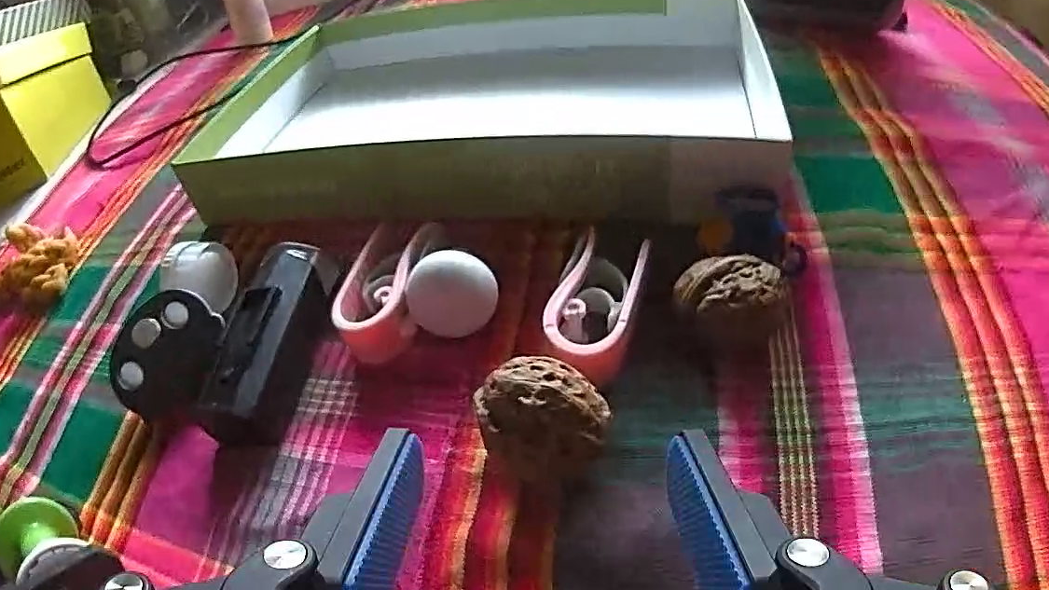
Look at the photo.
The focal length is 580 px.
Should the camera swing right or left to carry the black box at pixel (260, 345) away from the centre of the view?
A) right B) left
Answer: A
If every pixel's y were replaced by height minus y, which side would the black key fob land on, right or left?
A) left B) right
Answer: A
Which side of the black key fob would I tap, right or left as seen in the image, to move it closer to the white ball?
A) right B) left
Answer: B
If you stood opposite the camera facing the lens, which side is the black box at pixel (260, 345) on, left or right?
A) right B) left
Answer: A
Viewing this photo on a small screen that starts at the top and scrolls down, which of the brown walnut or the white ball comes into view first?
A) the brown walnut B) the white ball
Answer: B
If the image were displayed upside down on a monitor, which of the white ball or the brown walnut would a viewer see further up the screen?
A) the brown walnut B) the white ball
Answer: A
